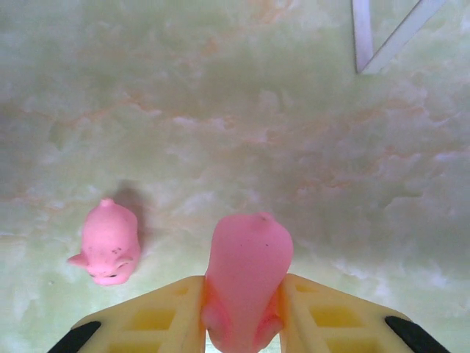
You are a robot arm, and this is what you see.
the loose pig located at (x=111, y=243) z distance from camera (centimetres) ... 16
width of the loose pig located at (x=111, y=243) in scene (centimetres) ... 4
